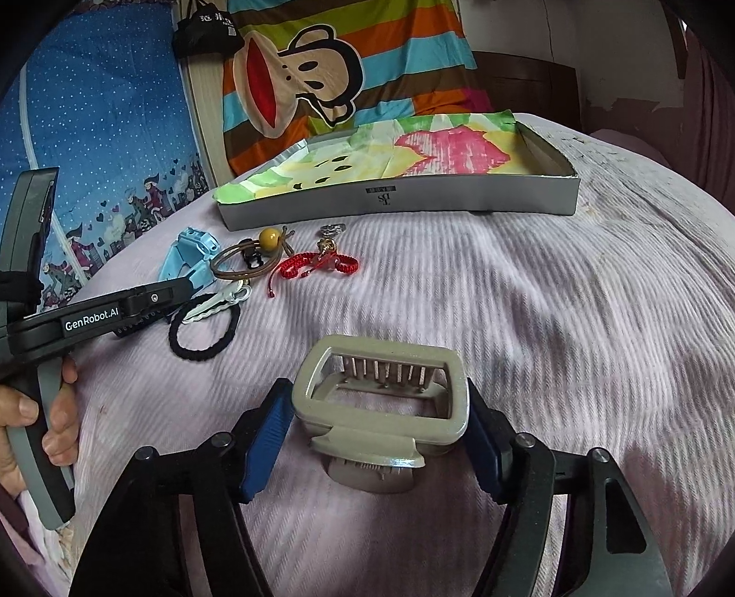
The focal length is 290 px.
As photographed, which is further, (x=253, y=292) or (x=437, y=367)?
(x=253, y=292)

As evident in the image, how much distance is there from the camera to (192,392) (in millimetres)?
122

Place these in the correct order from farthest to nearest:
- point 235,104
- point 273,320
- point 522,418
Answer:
point 235,104 > point 273,320 > point 522,418

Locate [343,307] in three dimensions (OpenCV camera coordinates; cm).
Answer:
(-1.2, 0.5, 14.9)

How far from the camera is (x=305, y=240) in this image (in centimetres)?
22.0

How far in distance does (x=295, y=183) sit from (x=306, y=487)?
13.59 inches

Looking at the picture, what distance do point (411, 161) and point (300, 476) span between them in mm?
336

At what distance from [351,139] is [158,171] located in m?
0.856

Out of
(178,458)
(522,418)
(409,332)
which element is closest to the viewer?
(178,458)

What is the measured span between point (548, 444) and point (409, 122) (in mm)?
431

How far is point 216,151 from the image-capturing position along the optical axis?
3.710ft

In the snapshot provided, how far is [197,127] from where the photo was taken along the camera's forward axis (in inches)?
38.15

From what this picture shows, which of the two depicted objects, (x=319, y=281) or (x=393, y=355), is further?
(x=319, y=281)

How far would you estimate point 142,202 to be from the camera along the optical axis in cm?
71.2

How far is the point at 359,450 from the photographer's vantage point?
0.255 ft

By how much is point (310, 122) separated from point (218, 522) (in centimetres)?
139.0

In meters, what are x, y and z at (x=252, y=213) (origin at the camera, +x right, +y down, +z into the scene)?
(-0.110, -0.082, 0.249)

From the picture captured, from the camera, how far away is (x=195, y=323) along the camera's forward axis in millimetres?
167

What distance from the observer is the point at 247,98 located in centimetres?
107.1

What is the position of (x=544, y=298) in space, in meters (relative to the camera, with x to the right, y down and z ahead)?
(0.088, -0.001, 0.121)

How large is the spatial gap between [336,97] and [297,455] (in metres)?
1.517

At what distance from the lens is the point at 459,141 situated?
1.083 ft
